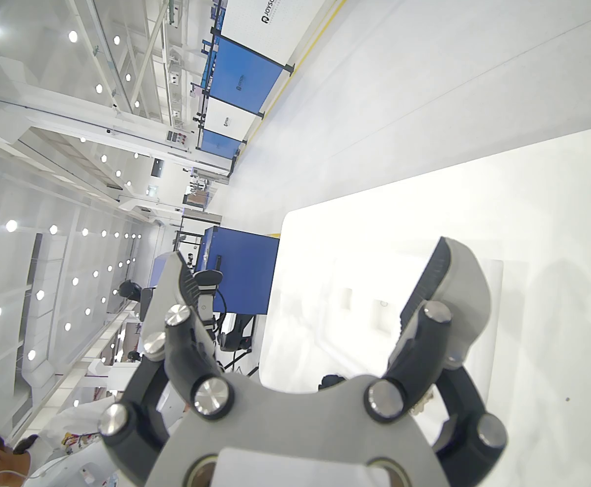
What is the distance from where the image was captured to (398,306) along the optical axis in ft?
1.11

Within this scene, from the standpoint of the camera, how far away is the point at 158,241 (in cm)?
590.3

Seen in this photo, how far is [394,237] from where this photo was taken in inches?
15.70

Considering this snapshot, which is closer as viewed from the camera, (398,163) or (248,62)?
(398,163)

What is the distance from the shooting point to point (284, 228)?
2.825 feet

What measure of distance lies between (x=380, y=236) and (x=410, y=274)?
11.4 cm

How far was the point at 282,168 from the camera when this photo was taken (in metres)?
2.93

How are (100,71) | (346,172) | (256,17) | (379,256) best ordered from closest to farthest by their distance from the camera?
(379,256), (346,172), (256,17), (100,71)

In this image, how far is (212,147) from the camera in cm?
544.2

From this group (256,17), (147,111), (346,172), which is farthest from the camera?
(147,111)

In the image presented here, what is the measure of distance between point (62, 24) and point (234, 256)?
4747mm

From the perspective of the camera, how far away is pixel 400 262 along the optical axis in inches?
13.86

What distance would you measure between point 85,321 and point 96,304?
1.480 feet

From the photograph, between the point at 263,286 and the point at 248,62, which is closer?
the point at 263,286

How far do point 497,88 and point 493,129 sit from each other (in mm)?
172

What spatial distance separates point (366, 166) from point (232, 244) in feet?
3.18

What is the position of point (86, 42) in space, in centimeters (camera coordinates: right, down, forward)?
(-333.5, -320.1, 334.3)

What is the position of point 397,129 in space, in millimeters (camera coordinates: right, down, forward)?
(589, -645, 1328)

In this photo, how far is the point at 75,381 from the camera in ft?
14.45

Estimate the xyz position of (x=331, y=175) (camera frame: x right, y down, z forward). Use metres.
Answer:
(0.298, -0.533, 1.871)

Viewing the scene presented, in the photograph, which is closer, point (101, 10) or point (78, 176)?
point (101, 10)

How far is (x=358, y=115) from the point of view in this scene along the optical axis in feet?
5.54

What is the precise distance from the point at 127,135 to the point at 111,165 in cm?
224.7
